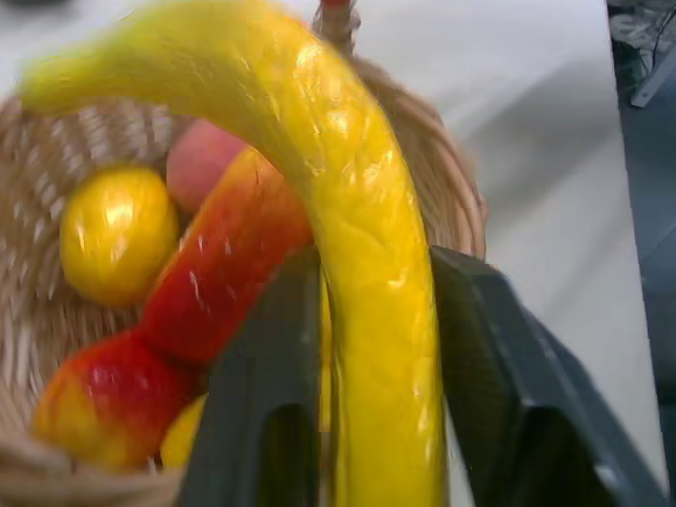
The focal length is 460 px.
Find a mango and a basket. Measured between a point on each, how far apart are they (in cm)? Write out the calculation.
Mango: at (106, 408), depth ~ 16.1 cm
Basket: at (15, 319), depth ~ 19.6 cm
Gap in the image plane ~ 6.0 cm
Depth gap = 19.6 - 16.1 = 3.5 cm
Straight-line distance = sqrt(gap in the image plane**2 + depth gap**2) = sqrt(6.0**2 + 3.5**2) = 6.9 cm
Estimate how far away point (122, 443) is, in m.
0.161
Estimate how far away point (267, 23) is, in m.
0.091
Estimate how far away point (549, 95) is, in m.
0.354
